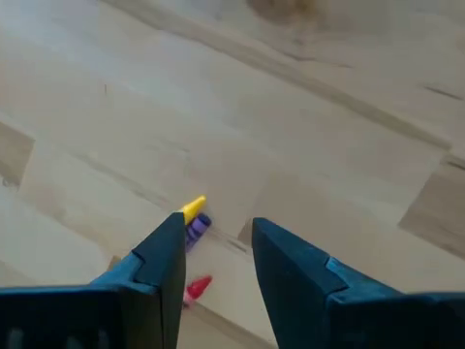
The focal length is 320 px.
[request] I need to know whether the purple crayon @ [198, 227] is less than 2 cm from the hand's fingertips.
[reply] No
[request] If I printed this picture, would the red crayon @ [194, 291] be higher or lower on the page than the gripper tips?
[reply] Lower
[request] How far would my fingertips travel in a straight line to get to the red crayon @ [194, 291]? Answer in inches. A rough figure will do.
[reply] About 3 in
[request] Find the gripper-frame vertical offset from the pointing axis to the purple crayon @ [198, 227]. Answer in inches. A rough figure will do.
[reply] 1 in down
